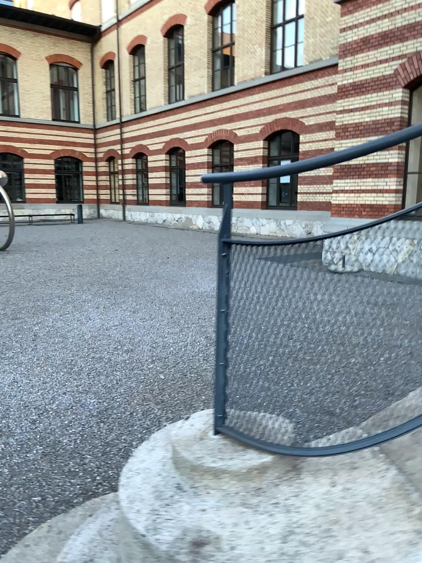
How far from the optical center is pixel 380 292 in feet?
4.41

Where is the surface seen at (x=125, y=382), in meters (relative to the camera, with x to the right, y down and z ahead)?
(-0.69, 0.87, 3.81)

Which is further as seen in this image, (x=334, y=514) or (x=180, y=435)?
(x=180, y=435)

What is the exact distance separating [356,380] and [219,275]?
1.72 ft

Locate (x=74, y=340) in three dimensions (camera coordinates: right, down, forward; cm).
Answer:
(-139, 67, 480)

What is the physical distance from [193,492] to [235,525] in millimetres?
187

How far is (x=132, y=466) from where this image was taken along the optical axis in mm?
1604

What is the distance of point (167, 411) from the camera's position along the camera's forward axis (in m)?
3.37

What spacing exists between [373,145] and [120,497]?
1.28 m

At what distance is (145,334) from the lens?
4910mm

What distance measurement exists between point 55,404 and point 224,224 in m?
2.58

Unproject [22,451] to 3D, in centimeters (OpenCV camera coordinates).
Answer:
(-116, 108, 288)

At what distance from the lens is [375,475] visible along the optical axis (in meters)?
1.41

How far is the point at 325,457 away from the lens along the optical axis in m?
1.51

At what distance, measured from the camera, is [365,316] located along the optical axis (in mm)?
1364

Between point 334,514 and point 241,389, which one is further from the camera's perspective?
point 241,389

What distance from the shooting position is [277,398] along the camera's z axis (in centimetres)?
149

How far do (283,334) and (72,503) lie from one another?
169 cm

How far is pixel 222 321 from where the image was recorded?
1551 mm

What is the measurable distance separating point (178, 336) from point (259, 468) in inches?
132

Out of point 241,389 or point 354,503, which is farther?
point 241,389
